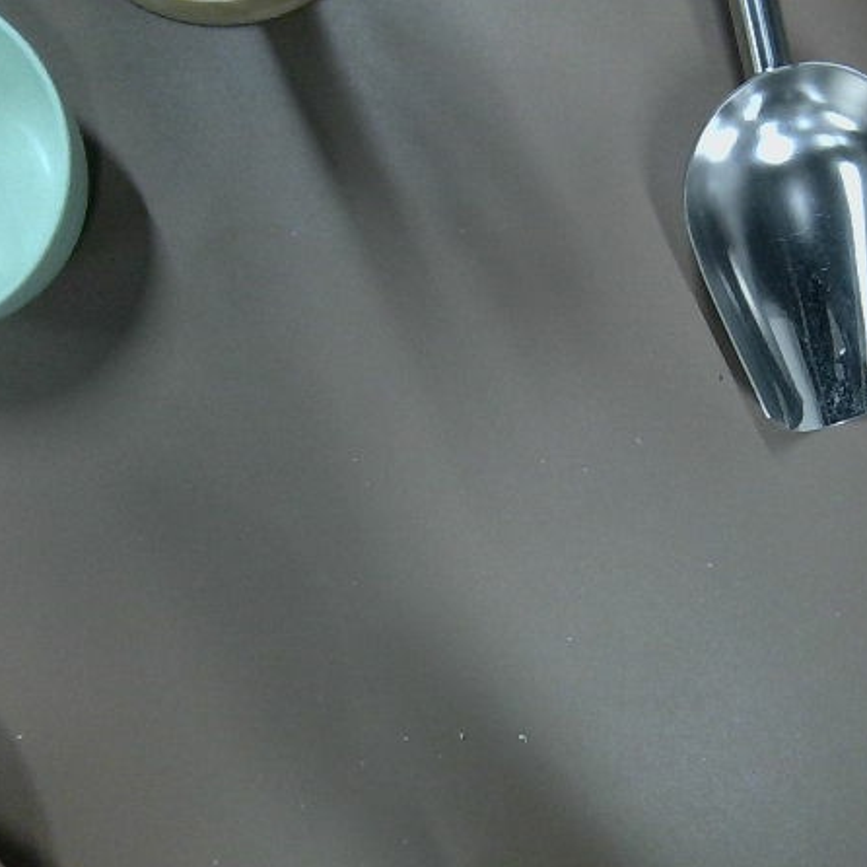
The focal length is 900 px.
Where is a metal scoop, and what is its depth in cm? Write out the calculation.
Position in the image: (803, 185)
Endpoints: (800, 65), (809, 430)
Apparent size = √((809 − 800)² + (430 − 65)²) = 365 px
Real size ≈ 14.6 cm
Distance from the camera = focal length × real size ÷ apparent size = 900 × 14.6 ÷ 365 = 36.0 cm
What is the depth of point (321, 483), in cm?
39.3
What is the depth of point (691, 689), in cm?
40.0
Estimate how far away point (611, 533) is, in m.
0.40
